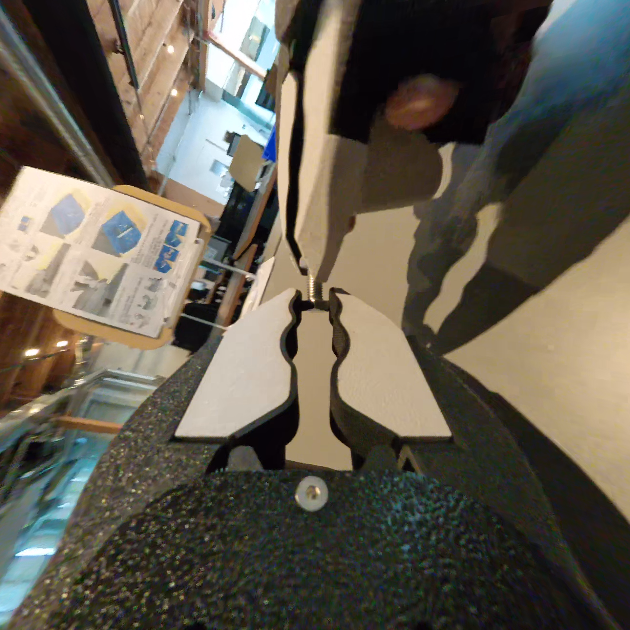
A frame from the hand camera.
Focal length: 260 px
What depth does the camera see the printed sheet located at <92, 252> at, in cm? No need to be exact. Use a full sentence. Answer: Measured from the camera, the printed sheet located at <92, 252> is 57 centimetres away.
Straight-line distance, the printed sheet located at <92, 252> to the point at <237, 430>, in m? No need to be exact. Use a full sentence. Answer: The distance of the printed sheet located at <92, 252> from the point at <237, 430> is about 0.71 metres.
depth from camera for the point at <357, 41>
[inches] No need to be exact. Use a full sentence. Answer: The point at <357, 41> has a depth from the camera of 3 inches.
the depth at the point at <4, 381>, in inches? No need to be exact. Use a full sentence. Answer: Measured from the camera, the point at <4, 381> is 168 inches away.
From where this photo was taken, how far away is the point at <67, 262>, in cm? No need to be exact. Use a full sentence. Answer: Relative to the camera, the point at <67, 262> sits at a depth of 57 centimetres.
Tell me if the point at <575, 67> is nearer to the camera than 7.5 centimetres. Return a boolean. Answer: False
